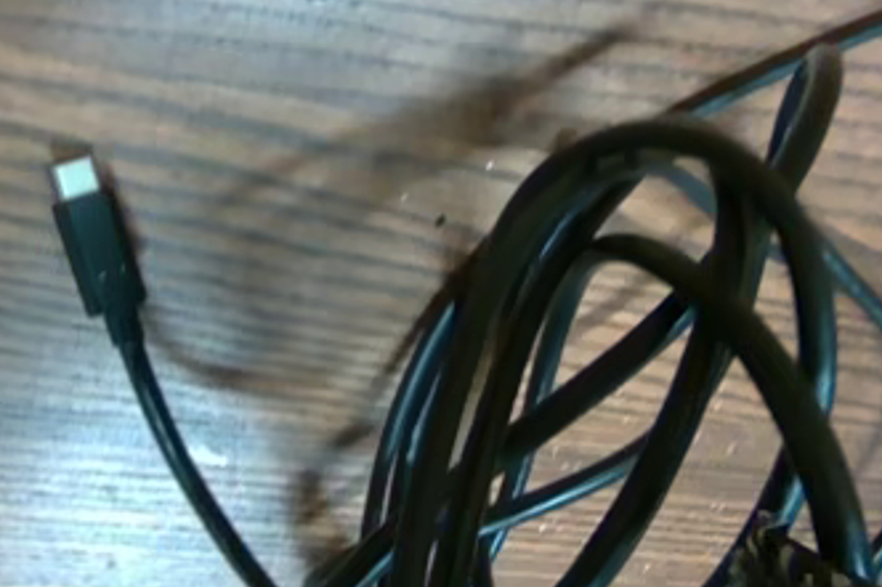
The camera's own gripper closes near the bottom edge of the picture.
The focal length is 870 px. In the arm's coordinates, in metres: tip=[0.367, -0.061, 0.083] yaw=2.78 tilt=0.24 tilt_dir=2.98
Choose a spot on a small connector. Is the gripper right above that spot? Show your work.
Small connector: at (88, 208)
Going straight down, the gripper lands at: (221, 258)
Offset right in the image ≈ -0.025 m
Offset up in the image ≈ 0.013 m
Image right, in the arm's axes = (cos(yaw), sin(yaw)) = (cos(2.78), sin(2.78)) = (-0.935, 0.354)
Image up, in the arm's axes = (-sin(yaw), cos(yaw)) = (-0.354, -0.935)
Move = offset right * image right + offset up * image up = -0.025 * (-0.935, 0.354) + 0.013 * (-0.354, -0.935) = (0.019, -0.021) m
New position = tip + move = (0.367, -0.061) + (0.019, -0.021) = (0.386, -0.082) m
Distance to move = sqrt(0.019^2 + (-0.021)^2) = 0.028 m
Lined up (within 0.02 m)? 0.028 >= 0.02, so no
